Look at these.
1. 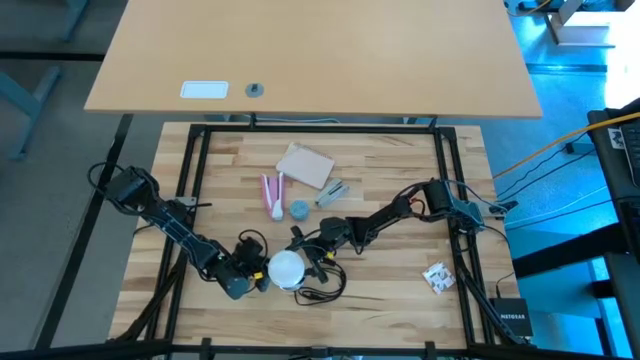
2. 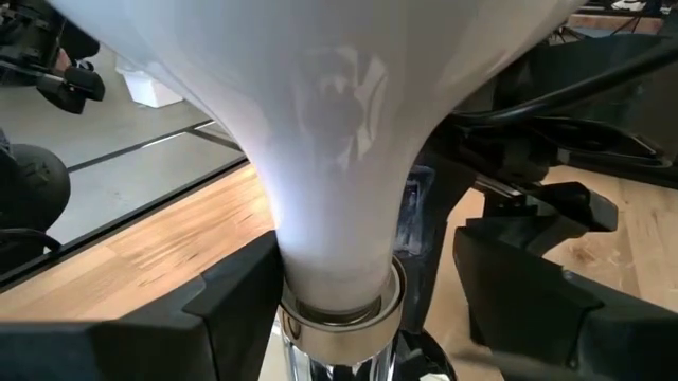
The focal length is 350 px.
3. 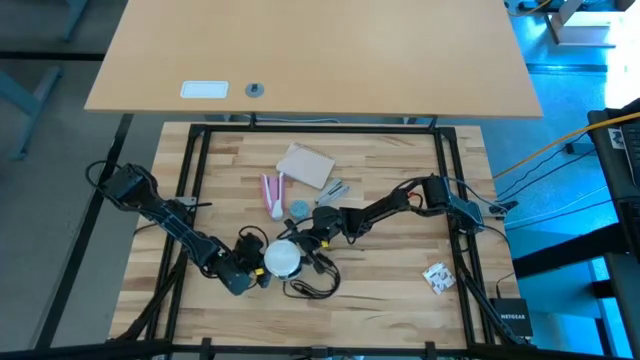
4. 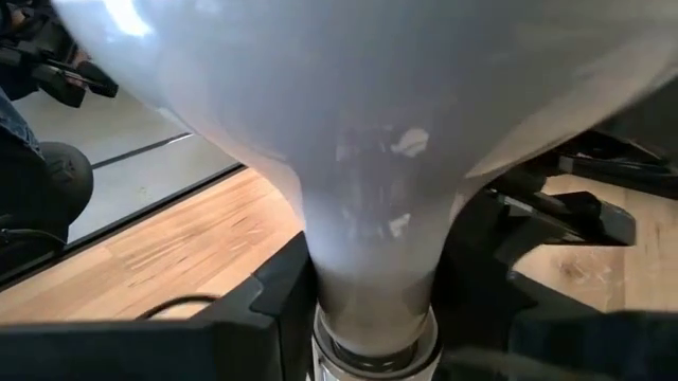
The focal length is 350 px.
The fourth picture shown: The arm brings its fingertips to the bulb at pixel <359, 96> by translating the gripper 0.008 m to the left, 0.051 m up and 0.048 m back.
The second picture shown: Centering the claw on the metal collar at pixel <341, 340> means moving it 0.010 m to the left and 0.015 m down.
